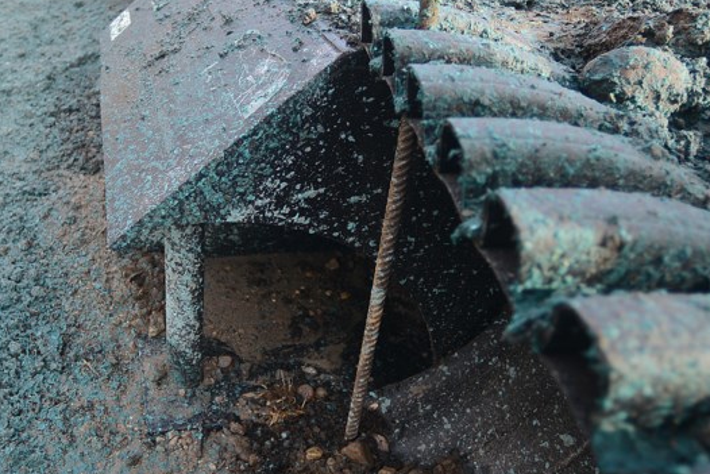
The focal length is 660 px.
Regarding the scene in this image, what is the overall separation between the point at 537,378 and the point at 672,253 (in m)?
1.51

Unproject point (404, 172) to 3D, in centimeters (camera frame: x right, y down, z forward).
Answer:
(15, -21, 218)

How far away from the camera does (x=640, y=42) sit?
244 cm

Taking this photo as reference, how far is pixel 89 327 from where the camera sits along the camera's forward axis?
3225 mm

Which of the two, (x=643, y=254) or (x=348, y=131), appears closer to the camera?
(x=643, y=254)

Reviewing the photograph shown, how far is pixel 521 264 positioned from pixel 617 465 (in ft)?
1.13

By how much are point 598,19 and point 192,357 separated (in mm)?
2272

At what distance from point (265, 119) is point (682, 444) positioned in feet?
5.24

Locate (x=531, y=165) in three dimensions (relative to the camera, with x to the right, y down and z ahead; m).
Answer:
(0.37, -0.16, 1.47)

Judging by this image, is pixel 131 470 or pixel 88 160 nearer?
pixel 131 470

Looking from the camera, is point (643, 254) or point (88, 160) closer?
point (643, 254)

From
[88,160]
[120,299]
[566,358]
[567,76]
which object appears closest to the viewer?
[566,358]

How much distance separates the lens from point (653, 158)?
1.77 meters

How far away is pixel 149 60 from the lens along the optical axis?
3186 mm

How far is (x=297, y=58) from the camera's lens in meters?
2.35

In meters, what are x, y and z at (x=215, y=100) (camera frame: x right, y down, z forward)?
(-0.55, -0.54, 2.51)

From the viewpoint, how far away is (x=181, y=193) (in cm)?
229

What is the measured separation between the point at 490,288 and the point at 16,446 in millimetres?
2166

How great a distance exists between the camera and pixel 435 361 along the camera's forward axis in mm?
3034

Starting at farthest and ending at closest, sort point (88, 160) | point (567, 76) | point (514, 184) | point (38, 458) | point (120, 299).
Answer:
point (88, 160) > point (120, 299) > point (38, 458) > point (567, 76) > point (514, 184)

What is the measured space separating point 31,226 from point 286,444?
6.94 ft

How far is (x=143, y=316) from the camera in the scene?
3306 mm

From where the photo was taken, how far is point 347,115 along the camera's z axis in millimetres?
2325
